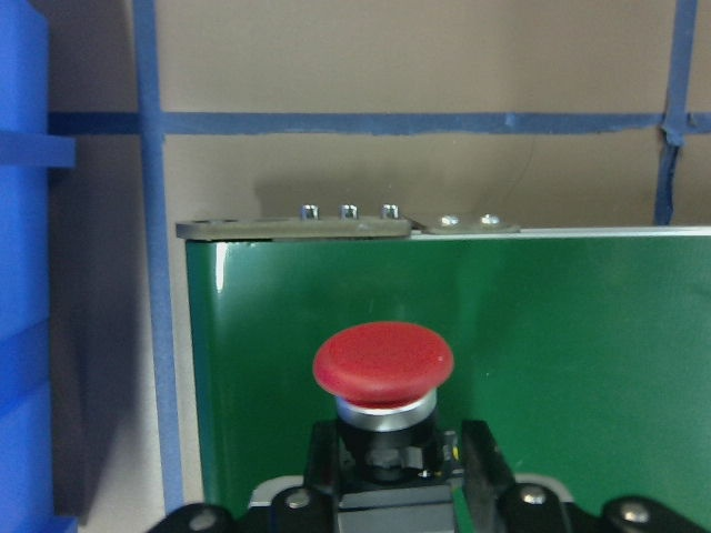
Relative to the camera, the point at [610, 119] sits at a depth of 24.4 centimetres.
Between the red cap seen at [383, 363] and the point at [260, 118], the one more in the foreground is the red cap seen at [383, 363].
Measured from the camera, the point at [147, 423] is 26.3 centimetres away.
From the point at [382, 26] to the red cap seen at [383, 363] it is 16.6 centimetres.
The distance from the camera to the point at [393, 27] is 23.3 centimetres.
